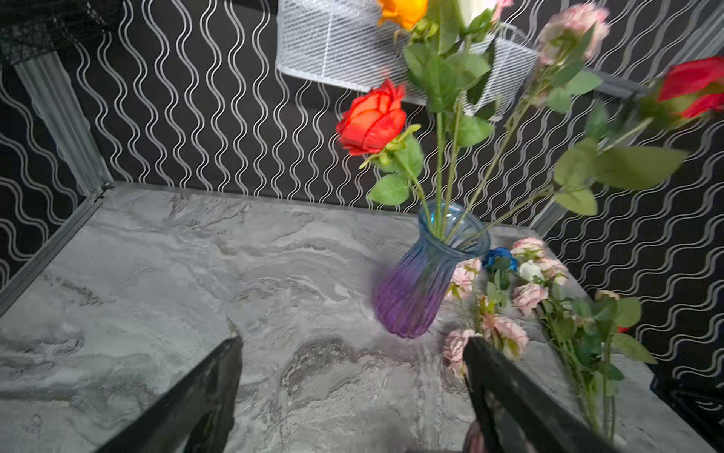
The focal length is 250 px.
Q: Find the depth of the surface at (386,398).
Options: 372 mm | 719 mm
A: 372 mm
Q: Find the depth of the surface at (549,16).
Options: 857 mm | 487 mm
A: 487 mm
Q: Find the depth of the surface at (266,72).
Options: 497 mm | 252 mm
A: 497 mm
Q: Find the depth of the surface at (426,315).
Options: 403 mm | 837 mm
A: 403 mm
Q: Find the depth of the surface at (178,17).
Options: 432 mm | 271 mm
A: 432 mm
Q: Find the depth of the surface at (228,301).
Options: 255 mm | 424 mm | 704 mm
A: 424 mm
